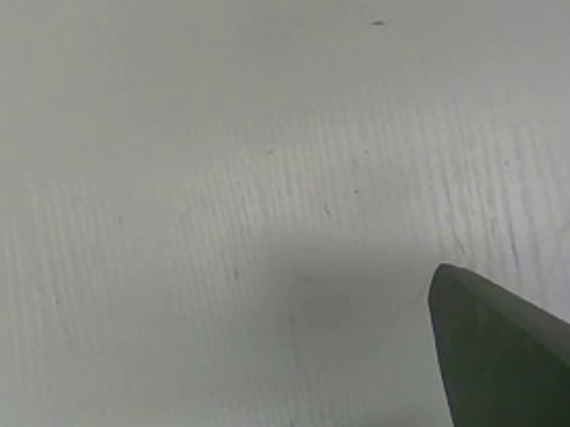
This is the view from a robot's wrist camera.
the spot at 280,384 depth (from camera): 34.0 cm
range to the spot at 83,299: 35.1 cm
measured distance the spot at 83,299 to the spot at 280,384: 9.3 cm
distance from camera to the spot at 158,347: 34.7 cm
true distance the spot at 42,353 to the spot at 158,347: 5.4 cm
